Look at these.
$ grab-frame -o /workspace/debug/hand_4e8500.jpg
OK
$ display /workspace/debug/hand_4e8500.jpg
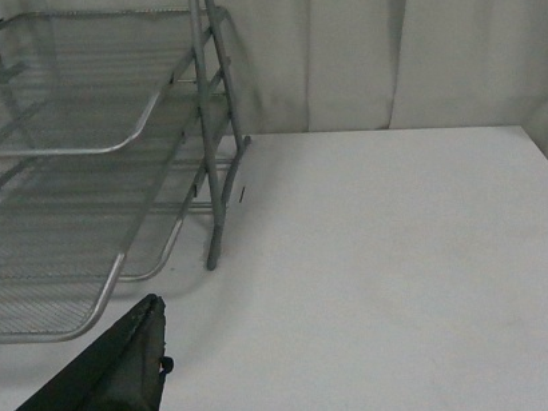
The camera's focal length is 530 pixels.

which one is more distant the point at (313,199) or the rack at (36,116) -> point at (313,199)
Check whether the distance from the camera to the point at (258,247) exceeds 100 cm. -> no
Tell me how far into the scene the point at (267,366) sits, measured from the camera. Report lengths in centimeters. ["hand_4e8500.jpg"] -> 42.3
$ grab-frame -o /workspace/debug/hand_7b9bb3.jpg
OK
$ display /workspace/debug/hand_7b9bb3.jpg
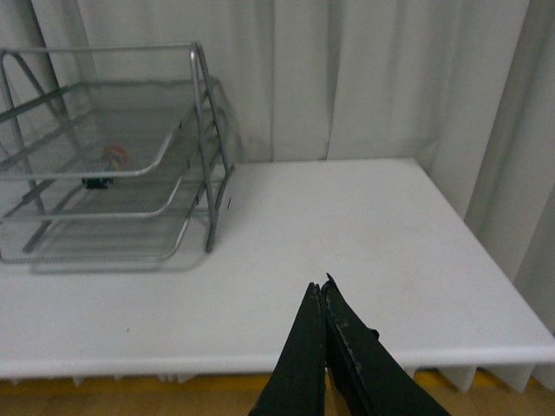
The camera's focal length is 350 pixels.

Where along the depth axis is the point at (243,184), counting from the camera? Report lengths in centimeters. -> 66.6
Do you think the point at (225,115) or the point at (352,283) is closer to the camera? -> point at (352,283)
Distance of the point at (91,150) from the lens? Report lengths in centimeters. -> 50.2
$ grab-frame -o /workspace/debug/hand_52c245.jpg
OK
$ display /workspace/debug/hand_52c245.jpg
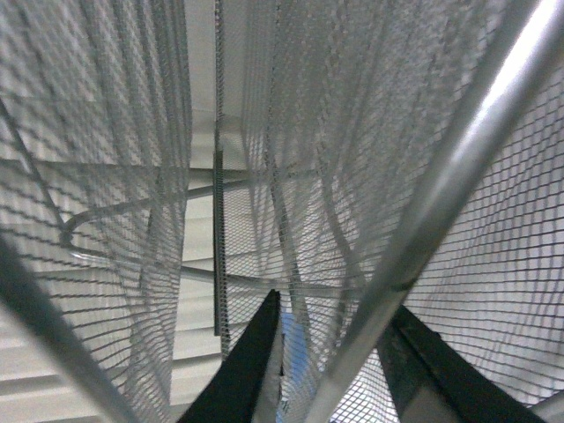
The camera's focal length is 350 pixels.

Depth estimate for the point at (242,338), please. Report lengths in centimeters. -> 7.6
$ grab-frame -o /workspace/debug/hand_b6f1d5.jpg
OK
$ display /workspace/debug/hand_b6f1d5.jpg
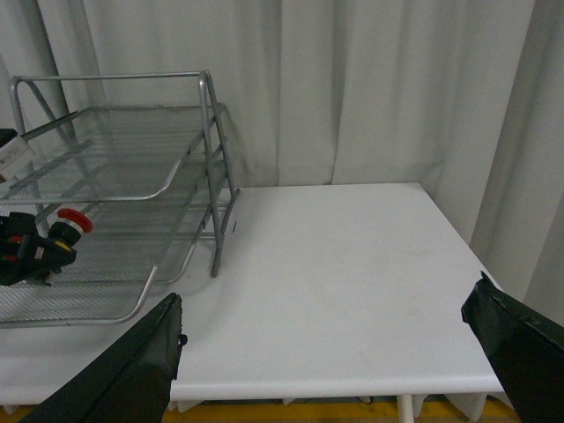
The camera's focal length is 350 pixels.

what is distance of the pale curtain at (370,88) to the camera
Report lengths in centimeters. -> 64.3
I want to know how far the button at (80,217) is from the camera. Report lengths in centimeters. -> 42.3
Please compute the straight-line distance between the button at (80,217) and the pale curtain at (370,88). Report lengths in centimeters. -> 51.9
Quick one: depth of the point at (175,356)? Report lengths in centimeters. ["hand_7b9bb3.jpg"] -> 36.9
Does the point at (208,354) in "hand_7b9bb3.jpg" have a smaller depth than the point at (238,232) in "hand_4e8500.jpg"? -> yes
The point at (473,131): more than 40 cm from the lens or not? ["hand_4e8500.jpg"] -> yes
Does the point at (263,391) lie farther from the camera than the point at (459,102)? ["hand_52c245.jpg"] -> no
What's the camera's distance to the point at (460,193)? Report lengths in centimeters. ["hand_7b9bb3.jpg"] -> 70.7
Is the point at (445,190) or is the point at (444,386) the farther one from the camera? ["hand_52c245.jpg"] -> point at (445,190)
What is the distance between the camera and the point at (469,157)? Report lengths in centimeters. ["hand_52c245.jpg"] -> 10.1
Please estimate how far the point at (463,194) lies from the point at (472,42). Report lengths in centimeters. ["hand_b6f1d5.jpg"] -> 27.9
